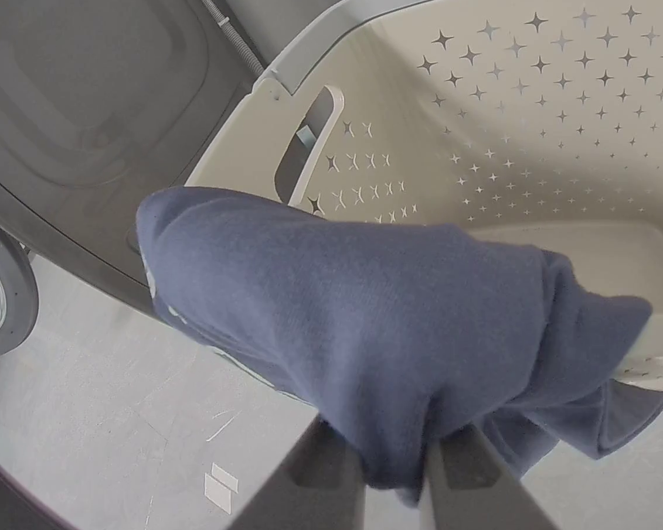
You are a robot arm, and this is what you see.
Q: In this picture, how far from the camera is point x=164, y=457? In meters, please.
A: Roughly 0.532 meters from the viewpoint.
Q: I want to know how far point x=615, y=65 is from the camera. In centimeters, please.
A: Maybe 14.8 centimeters.
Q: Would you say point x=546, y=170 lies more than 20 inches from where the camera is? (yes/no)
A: no
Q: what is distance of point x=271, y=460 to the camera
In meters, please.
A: Depth: 0.430 meters.
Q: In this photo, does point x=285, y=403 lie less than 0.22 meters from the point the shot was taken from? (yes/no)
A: no
